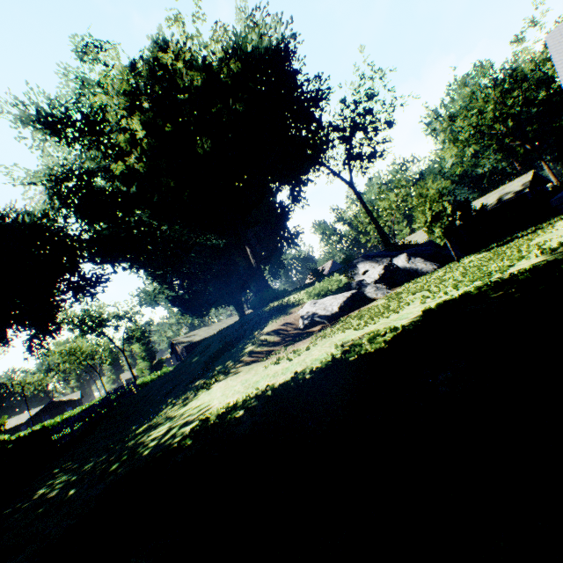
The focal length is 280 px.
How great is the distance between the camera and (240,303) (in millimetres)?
48750

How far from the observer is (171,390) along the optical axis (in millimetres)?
16281

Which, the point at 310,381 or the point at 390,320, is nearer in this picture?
the point at 310,381

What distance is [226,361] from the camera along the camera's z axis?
12867mm

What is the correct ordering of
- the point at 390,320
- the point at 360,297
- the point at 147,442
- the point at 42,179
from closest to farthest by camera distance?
the point at 390,320 < the point at 147,442 < the point at 360,297 < the point at 42,179

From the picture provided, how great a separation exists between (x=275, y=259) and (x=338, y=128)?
26681mm

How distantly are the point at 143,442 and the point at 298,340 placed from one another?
601 centimetres

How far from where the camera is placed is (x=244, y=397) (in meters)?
6.36

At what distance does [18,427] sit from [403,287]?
339 feet

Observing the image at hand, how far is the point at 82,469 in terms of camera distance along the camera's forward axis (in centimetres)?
920

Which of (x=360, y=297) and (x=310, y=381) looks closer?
(x=310, y=381)

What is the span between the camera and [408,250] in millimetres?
21219

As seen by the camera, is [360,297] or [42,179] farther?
[42,179]

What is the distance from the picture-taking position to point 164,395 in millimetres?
15594

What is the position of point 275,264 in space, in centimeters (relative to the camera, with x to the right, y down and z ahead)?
(-108, -323, 5306)

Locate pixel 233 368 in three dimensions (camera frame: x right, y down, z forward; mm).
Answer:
(-1807, 3266, 10609)

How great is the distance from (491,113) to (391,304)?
48.6m

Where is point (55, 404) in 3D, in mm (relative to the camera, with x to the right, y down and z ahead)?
(-60518, 32913, 75500)

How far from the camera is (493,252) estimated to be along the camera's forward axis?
12039mm

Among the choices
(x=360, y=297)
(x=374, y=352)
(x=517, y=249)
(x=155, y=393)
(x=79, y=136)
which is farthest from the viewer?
(x=79, y=136)

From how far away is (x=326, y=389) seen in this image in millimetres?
4324

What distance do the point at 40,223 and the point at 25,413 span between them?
264 feet

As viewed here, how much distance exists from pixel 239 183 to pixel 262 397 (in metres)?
25.9
